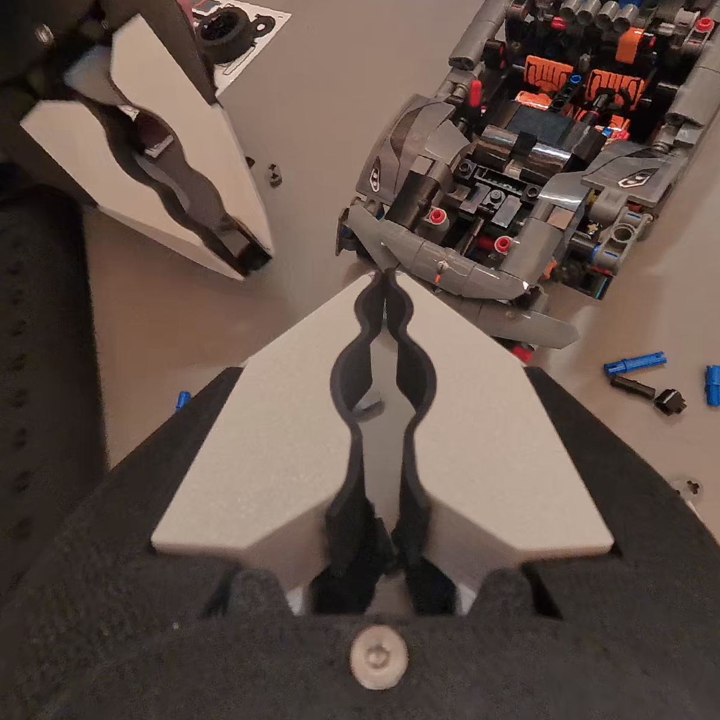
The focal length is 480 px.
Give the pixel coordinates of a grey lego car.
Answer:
(589, 119)

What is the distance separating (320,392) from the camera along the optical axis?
0.295 ft

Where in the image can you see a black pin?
(648,391)

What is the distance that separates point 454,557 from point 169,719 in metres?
0.04

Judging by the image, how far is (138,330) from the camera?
0.28m

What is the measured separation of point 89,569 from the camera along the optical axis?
65 mm

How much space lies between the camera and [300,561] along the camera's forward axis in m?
0.07

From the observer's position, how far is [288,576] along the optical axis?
73mm

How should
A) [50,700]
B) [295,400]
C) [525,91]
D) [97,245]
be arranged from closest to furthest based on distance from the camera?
[50,700]
[295,400]
[525,91]
[97,245]

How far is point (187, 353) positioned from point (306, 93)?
0.19m

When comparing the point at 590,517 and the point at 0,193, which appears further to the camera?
the point at 0,193

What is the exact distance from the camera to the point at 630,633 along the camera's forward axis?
0.185ft

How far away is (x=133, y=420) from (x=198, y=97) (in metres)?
0.16

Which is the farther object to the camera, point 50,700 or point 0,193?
point 0,193

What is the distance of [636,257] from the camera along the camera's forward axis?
214mm

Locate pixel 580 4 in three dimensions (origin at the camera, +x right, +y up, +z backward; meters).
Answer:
(0.097, 0.157, -0.196)

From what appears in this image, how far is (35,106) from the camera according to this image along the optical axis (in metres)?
0.19

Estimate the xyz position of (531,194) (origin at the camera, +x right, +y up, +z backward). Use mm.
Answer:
(69, 67, -187)
